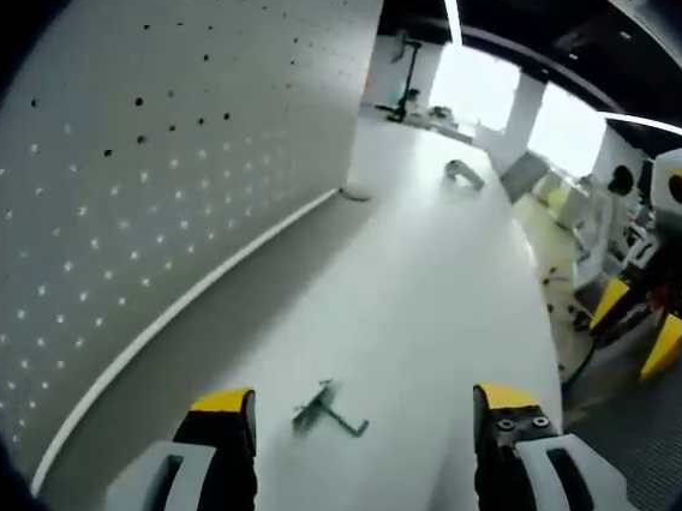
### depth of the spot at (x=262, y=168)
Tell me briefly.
Measured from the camera, the spot at (x=262, y=168) is 24.3cm away.

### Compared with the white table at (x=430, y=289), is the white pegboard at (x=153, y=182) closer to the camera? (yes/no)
Yes.

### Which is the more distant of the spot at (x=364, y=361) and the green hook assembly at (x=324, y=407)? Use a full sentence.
When the spot at (x=364, y=361) and the green hook assembly at (x=324, y=407) are compared by camera distance, the farther is the spot at (x=364, y=361).

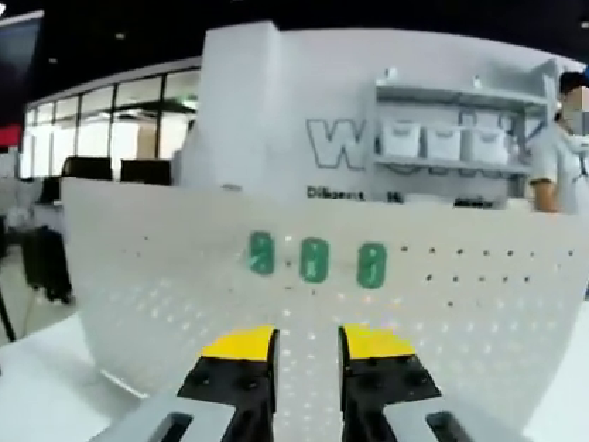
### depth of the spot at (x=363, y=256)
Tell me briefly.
Measured from the camera, the spot at (x=363, y=256) is 26.0cm away.

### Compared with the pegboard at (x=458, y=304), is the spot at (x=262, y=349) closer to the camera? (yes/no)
Yes.

